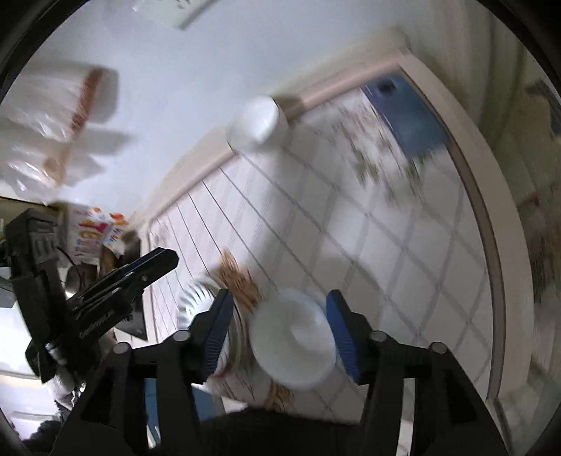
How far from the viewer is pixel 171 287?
0.530 m

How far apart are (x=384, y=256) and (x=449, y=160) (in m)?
0.160

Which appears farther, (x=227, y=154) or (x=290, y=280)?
(x=227, y=154)

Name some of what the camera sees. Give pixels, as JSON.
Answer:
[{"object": "colourful printed box", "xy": [93, 235]}]

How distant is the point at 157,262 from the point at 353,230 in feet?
0.756

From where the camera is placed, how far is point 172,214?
0.577 m

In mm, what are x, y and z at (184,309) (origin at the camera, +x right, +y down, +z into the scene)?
(-201, 149, 408)

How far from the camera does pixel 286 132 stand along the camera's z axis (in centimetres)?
35.1

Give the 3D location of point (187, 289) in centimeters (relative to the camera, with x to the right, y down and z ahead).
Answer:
(-18.7, 10.1, 40.2)

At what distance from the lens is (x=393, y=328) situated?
0.732 feet

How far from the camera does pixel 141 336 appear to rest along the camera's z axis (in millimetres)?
656

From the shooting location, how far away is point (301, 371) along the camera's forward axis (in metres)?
0.223

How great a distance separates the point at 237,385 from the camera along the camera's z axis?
354mm

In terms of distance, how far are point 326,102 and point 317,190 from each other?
0.562 feet

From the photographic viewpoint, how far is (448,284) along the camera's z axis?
0.193 metres

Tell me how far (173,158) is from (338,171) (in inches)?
16.40

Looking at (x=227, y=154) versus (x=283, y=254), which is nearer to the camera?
(x=283, y=254)

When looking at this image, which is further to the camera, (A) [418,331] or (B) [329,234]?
(B) [329,234]
